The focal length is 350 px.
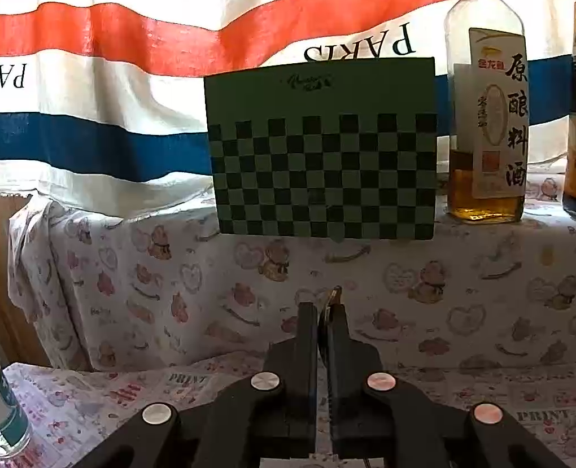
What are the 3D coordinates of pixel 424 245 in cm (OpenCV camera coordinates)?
(10.7, 0.9, 25.8)

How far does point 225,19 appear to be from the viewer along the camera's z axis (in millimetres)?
317

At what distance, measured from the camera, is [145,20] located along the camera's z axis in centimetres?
29.7

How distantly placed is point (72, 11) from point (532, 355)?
62.2cm

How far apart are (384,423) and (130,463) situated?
5.7 centimetres

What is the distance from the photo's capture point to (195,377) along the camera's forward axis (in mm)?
330

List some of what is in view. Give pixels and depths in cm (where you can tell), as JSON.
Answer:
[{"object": "thin brass-coloured utensil", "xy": [334, 296]}, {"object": "green checkered board", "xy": [323, 151], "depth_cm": 23.9}]

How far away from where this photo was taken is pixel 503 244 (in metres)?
0.241

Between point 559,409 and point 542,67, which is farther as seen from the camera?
point 542,67

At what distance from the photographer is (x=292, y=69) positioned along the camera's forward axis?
8.80 inches

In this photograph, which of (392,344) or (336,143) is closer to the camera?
(336,143)

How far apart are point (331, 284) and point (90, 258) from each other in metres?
0.306

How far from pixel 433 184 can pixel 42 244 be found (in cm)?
47.2

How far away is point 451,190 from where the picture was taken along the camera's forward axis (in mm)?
269

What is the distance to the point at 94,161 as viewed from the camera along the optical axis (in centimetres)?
33.4

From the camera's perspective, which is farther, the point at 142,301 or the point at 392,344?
the point at 142,301

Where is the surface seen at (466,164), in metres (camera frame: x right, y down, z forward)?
(0.142, -0.055, 0.246)

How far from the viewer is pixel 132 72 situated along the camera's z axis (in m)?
0.300
